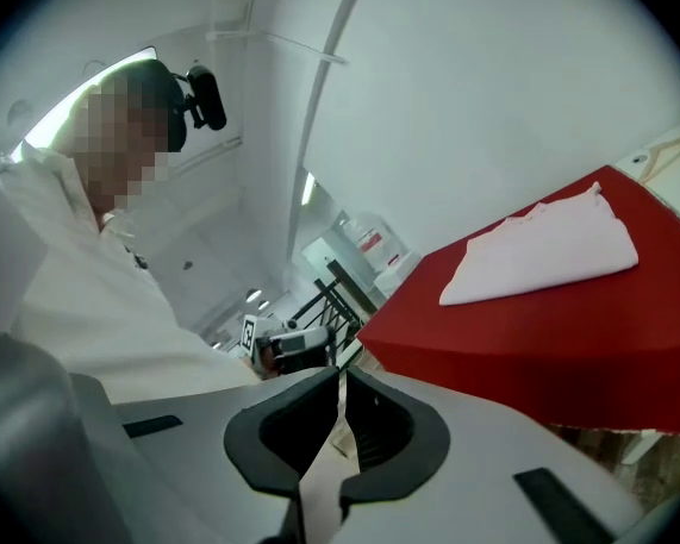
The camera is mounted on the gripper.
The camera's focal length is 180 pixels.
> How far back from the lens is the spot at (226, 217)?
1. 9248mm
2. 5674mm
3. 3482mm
3. 3482mm
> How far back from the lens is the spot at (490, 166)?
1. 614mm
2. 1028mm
1. 614mm
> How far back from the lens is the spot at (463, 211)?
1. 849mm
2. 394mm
1. 849mm
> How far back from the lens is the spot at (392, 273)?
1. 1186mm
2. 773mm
1. 1186mm
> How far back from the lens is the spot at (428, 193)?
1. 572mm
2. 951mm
2. 951mm
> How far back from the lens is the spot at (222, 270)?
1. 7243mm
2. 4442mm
2. 4442mm
